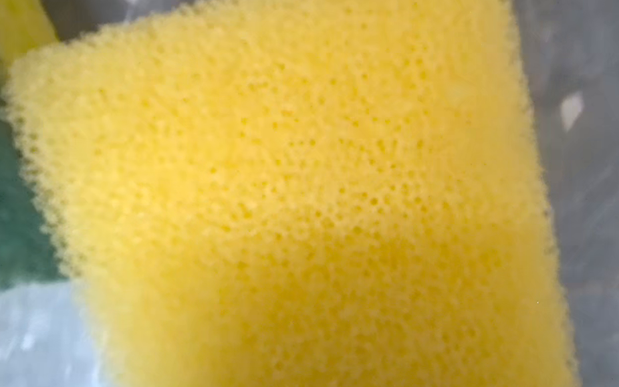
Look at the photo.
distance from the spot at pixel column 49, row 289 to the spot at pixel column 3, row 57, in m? 0.045 m
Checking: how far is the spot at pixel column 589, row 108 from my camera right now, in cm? 7.8 cm
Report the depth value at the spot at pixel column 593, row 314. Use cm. 8.5 cm
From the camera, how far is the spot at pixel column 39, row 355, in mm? 110 mm
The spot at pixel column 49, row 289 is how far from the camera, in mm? 107 mm
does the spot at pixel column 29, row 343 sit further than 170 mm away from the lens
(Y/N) N
